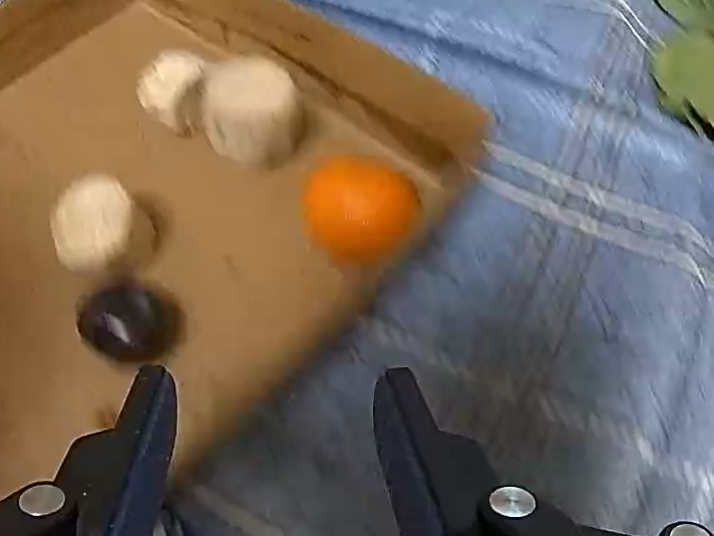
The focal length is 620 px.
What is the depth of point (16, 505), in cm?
7.4
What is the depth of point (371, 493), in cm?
15.6
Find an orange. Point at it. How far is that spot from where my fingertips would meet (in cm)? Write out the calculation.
Where the fingertips would meet: pixel (275, 391), depth ≈ 12.9 cm
Orange: pixel (360, 206), depth ≈ 17.6 cm
Ahead = object depth − fingertip depth = 17.6 − 12.9 = 4.7 cm
Right of the fingertips ≈ 2.5 cm
Down from the fingertips ≈ -4.1 cm
Total distance = √(ahead² + right² + down²) = √(4.7² + 2.5² + (-4.1)²) = 6.7 cm
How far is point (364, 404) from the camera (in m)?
0.171
